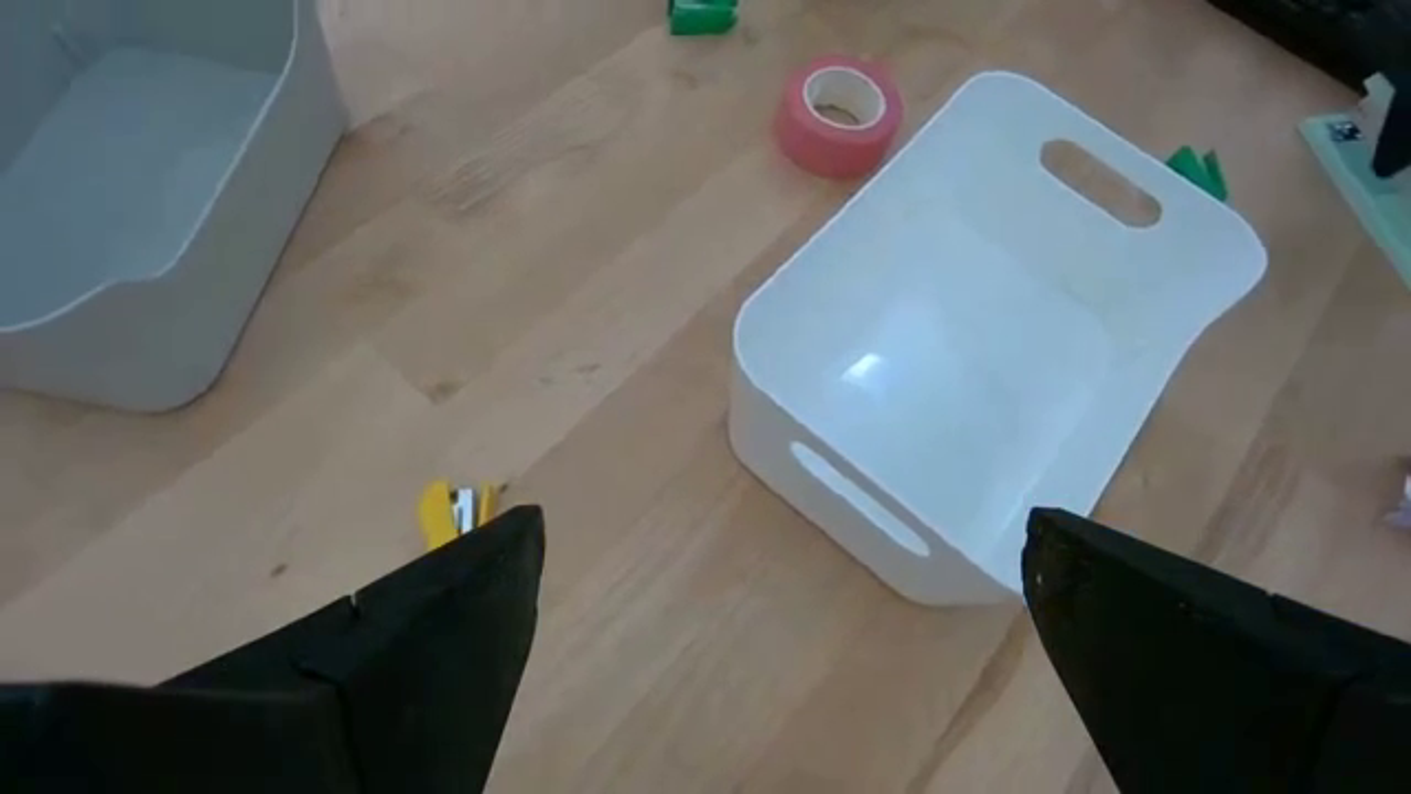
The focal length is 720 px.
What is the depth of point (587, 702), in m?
0.257
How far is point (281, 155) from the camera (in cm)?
29.2
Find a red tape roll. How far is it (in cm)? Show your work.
Position in the image: (834, 146)
Edges: (820, 175), (858, 60)
Span in pixels = sqrt((858 - 820)^2 + (175 - 60)^2) = 121 px
Real span ≈ 6.5 cm
Distance = focal length * real span / span in pixels = 720 * 6.5 / 121 = 38.7 cm
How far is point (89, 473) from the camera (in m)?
0.267
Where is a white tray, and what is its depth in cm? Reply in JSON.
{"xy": [966, 334], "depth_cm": 33.9}
